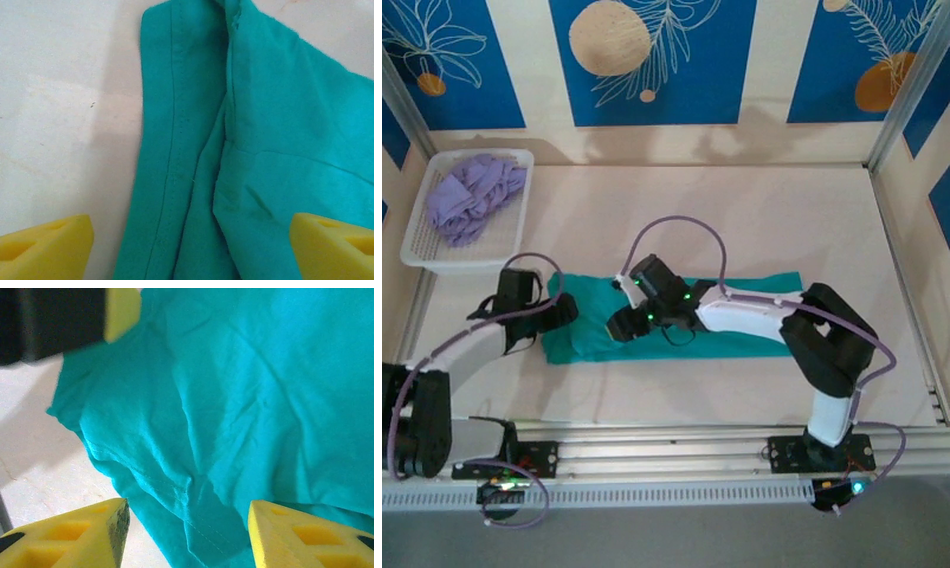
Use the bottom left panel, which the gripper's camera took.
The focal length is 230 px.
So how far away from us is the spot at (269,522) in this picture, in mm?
73 millimetres
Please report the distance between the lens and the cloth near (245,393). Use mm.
143 millimetres
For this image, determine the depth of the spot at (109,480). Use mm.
184 millimetres
